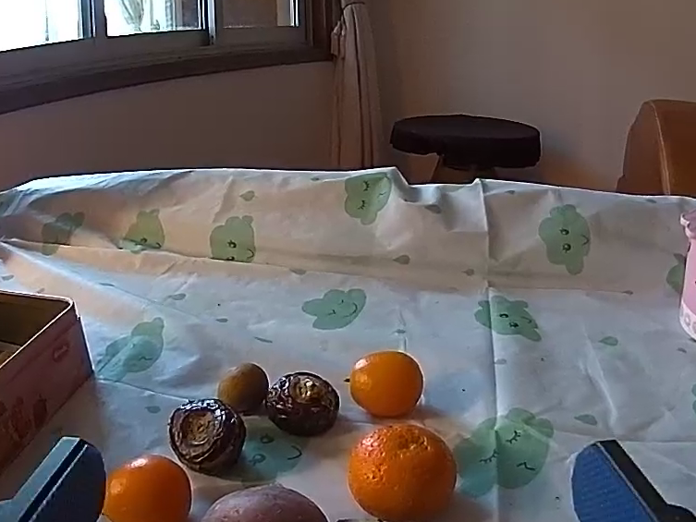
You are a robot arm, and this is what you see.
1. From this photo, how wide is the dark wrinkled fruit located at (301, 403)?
37 millimetres.
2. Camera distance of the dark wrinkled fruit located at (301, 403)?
281 millimetres.
